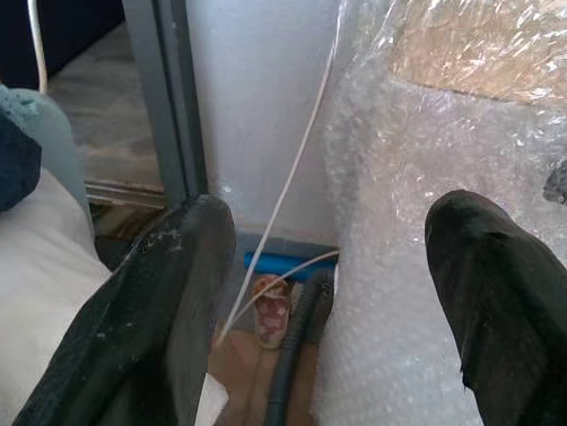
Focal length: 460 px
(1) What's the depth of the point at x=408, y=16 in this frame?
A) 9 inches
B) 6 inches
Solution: B)
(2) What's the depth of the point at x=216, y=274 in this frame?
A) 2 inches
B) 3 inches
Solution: B)
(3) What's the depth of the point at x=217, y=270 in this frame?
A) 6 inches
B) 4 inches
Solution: B)
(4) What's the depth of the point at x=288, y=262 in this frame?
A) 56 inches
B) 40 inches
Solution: B)
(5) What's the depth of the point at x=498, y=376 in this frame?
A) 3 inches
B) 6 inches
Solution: A)
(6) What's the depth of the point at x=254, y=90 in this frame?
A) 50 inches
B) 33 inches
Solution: B)
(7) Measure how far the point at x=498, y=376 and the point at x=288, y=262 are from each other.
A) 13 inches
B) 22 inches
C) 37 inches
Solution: C)
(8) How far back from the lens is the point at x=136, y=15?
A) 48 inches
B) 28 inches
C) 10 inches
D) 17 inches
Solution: B)
